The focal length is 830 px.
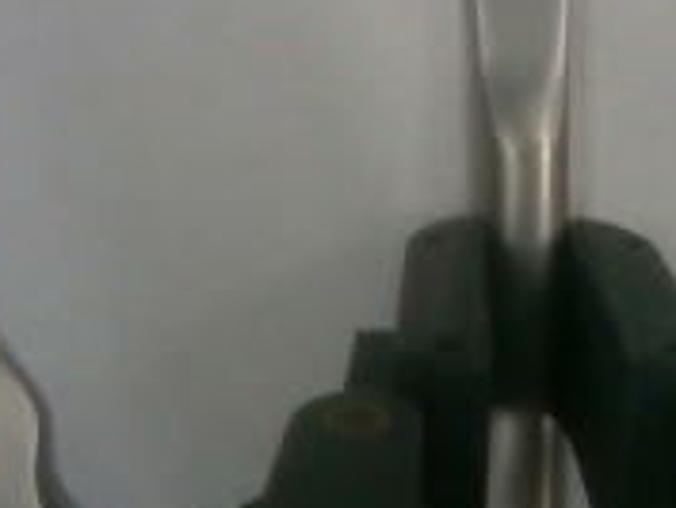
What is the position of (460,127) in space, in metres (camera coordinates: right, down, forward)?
(0.015, -0.015, 0.100)

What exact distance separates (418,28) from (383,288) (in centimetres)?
3.4

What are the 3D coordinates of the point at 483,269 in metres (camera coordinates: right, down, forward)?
(0.015, 0.002, 0.081)

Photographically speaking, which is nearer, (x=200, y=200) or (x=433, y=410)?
(x=433, y=410)

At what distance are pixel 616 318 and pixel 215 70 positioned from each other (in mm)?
61

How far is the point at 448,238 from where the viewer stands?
0.290ft

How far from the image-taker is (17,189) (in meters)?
0.113

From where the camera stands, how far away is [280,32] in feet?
0.347

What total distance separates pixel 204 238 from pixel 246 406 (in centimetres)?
2.3

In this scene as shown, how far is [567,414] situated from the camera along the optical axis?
0.090m

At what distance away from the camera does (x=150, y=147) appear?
110mm

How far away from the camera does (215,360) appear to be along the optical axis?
114mm

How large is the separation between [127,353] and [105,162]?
1.00 inches

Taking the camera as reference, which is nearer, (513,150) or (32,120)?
(513,150)

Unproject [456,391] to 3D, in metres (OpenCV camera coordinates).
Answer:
(0.010, 0.011, 0.068)

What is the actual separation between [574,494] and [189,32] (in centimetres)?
7.3

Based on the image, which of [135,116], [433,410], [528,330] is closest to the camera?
[433,410]

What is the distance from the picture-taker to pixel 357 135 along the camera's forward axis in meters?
0.106

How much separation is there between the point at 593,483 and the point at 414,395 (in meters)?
0.023

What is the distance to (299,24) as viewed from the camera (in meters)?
0.105

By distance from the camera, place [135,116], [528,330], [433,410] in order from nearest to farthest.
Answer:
[433,410], [528,330], [135,116]

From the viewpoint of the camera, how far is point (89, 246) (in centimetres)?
11.3
